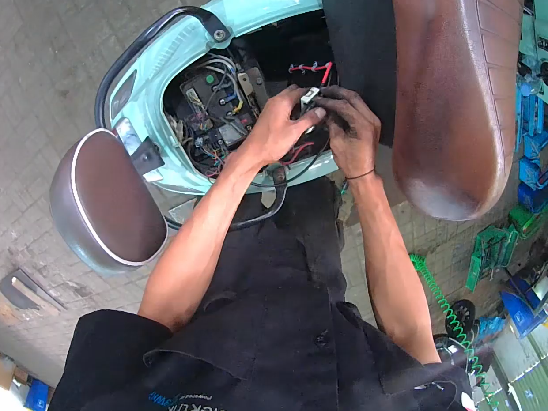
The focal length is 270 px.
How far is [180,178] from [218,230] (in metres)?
0.251

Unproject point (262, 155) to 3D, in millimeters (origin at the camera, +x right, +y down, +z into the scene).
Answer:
(-15, -67, 362)

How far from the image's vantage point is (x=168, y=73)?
0.405 m

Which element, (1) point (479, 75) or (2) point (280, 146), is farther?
(2) point (280, 146)

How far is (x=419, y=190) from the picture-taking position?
37.5 centimetres

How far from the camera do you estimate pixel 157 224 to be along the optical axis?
0.421m

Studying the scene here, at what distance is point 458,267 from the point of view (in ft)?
6.732

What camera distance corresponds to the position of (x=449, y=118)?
25.8cm

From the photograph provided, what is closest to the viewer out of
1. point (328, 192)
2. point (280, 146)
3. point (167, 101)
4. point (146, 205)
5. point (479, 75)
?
point (479, 75)

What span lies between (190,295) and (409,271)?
301mm

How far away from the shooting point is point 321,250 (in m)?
0.556

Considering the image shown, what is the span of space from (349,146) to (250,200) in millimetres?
347

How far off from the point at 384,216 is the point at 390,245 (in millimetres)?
43

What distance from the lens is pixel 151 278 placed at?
0.328 metres

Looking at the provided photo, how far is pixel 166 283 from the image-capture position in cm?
31.9

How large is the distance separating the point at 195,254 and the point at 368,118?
0.296m

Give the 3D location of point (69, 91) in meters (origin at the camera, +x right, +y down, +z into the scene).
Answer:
(-0.972, -0.536, 0.944)

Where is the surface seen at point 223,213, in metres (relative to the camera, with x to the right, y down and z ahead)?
(-0.067, 0.010, 0.358)

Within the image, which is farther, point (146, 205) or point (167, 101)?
point (167, 101)

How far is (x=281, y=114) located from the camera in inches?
14.09

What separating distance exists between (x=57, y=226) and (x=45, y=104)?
1.213 m

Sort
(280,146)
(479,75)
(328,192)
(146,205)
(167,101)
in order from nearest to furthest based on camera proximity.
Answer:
(479,75) → (280,146) → (146,205) → (167,101) → (328,192)
